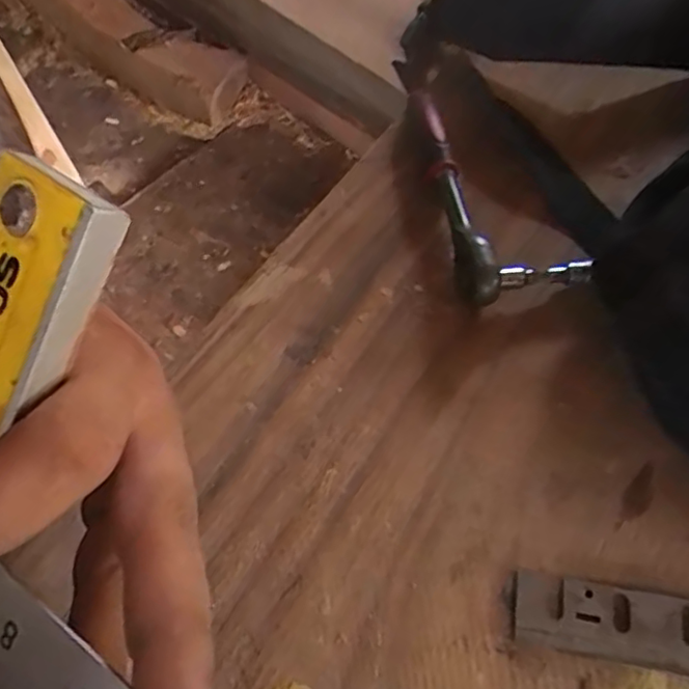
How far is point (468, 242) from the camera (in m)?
0.32
